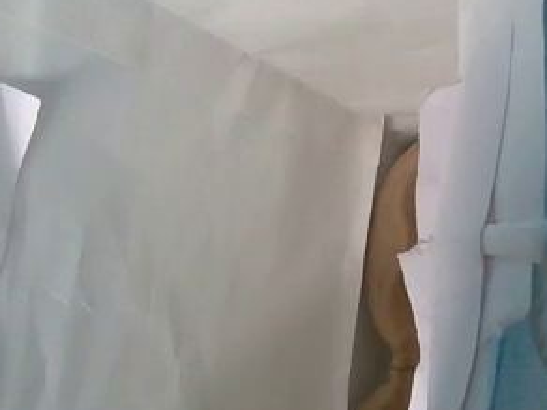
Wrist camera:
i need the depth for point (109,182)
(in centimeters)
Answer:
22.1 centimeters
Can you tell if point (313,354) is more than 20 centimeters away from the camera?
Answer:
Yes
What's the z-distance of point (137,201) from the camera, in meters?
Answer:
0.230 meters
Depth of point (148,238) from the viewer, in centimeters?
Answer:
23.4 centimeters
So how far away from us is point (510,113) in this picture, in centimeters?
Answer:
9.7 centimeters
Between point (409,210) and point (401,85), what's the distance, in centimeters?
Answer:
6.6 centimeters
